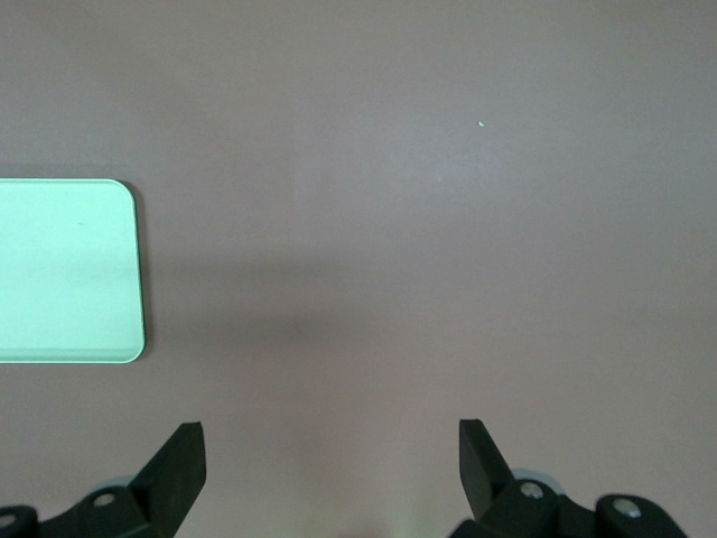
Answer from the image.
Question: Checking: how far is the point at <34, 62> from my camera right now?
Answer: 57.7 cm.

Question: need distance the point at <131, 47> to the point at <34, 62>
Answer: 13.4 cm.

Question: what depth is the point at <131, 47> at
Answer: 57.3 cm.

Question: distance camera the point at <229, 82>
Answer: 58.0 cm.

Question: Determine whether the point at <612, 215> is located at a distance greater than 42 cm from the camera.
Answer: Yes.

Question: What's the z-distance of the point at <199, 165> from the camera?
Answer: 59.8 cm.

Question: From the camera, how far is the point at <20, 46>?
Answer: 57.4 cm.

